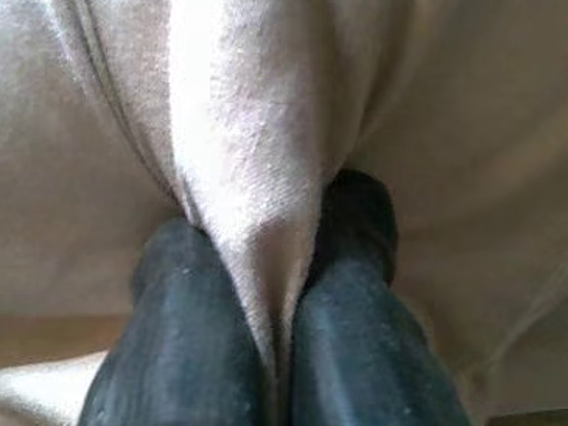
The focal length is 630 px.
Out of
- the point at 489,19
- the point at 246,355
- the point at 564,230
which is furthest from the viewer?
the point at 564,230

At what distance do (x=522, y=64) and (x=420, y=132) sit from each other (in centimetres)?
1.6

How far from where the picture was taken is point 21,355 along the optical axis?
4.62 inches

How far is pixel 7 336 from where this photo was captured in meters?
0.115

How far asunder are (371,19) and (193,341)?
1.57 inches

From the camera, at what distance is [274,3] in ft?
0.218

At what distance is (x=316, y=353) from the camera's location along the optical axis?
0.200 feet

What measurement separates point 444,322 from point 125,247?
0.191 ft

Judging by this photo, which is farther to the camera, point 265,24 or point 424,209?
point 424,209

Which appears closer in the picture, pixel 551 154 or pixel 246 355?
pixel 246 355

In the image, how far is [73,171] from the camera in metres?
0.086

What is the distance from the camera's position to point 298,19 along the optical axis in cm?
6.7

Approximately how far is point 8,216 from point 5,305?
0.075 feet

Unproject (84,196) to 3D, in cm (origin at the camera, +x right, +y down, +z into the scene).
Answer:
(-2.9, -0.2, 8.9)

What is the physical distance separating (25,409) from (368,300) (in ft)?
0.263

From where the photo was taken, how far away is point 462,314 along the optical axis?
4.55 inches

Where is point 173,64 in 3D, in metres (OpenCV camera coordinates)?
(-0.013, -0.017, 0.071)

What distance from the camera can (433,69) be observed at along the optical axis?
8.3 cm

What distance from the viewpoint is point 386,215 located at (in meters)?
0.083

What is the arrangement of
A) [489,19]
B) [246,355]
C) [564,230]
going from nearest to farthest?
[246,355], [489,19], [564,230]

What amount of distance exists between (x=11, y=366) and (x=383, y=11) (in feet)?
0.313

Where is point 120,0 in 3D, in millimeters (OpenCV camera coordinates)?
(-19, -25, 73)

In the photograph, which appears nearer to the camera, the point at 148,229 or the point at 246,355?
the point at 246,355
